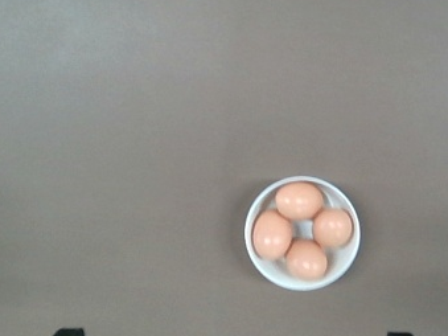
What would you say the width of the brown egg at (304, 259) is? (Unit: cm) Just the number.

4.2

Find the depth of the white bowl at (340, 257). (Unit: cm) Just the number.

54.1

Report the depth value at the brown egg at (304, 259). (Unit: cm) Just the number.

52.8

